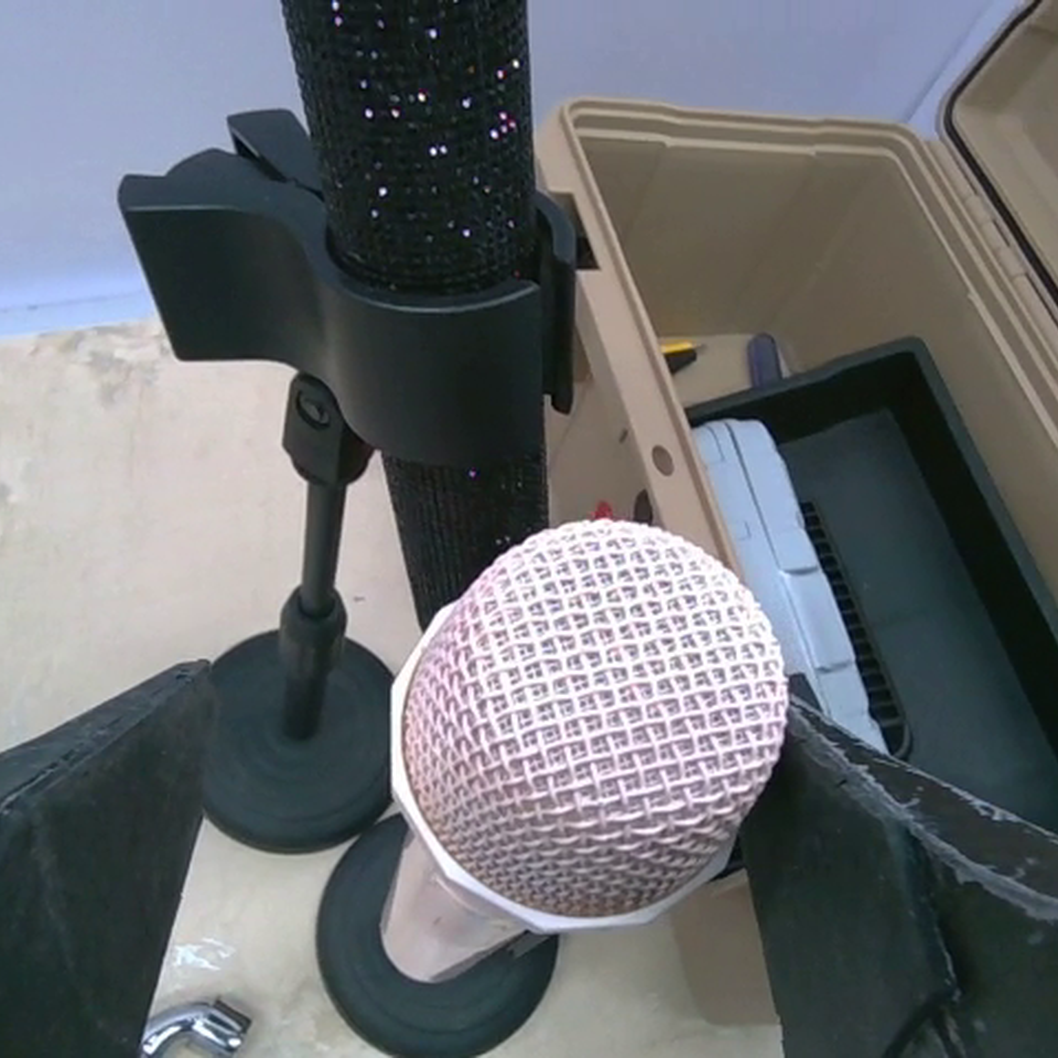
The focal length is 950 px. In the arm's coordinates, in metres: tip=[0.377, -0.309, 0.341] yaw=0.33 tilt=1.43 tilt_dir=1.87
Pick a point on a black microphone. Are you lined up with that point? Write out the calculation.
Black microphone: pixel (413, 65)
Where the gripper would land if lowered vertically: (470, 692)
Error right in the image ≈ -0.021 m
Error up in the image ≈ 0.076 m
Image right, in the arm's axes = (cos(yaw), sin(yaw)) = (cos(0.33), sin(0.33)) = (0.946, 0.324)
Image up, in the arm's axes = (-sin(yaw), cos(yaw)) = (-0.324, 0.946)
Move = error right * image right + error up * image up = -0.021 * (0.946, 0.324) + 0.076 * (-0.324, 0.946) = (-0.044, 0.065) m
Target = tip + move = (0.377, -0.309) + (-0.044, 0.065) = (0.333, -0.244) m
Length of the move = sqrt((-0.044)^2 + 0.065^2) = 0.078 m
Lined up (within 0.02 m)? 0.078 >= 0.02, so no
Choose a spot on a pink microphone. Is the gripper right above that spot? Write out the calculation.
Pink microphone: pixel (587, 695)
Where the gripper would land if lowered vertically: (470, 692)
Error right in the image ≈ 0.005 m
Error up in the image ≈ -0.021 m
Image right, in the arm's axes = (cos(yaw), sin(yaw)) = (cos(0.33), sin(0.33)) = (0.946, 0.324)
Image up, in the arm's axes = (-sin(yaw), cos(yaw)) = (-0.324, 0.946)
Move = error right * image right + error up * image up = 0.005 * (0.946, 0.324) + (-0.021) * (-0.324, 0.946) = (0.012, -0.018) m
Target = tip + move = (0.377, -0.309) + (0.012, -0.018) = (0.389, -0.327) m
Length of the move = sqrt(0.012^2 + (-0.018)^2) = 0.022 m
Lined up (within 0.02 m)? 0.022 >= 0.02, so no
